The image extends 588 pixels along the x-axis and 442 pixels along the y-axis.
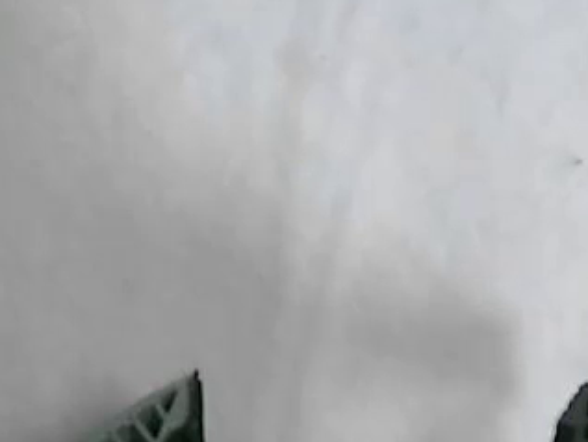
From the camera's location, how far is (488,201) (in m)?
0.134

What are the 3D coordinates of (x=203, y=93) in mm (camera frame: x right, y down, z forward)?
(-15, -21, 141)

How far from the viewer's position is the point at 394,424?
13.8 cm

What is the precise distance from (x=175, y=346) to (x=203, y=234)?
2.0 cm

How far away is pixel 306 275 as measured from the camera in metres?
0.140

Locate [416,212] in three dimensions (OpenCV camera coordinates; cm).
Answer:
(2.0, -0.1, 13.6)

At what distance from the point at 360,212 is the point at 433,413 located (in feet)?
0.114

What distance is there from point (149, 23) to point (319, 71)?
3.1cm

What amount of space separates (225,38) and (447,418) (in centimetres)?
7.2

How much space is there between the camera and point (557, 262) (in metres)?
0.132

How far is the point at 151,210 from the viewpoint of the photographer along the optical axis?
5.68 inches

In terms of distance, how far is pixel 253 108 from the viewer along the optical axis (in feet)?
0.459

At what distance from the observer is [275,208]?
0.460 ft

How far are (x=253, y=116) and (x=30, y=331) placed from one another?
5.6cm

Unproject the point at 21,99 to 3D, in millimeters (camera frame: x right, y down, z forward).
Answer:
(-48, -22, 148)

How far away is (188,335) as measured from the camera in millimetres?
144

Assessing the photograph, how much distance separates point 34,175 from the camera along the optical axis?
148 millimetres

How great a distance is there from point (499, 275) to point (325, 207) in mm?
30
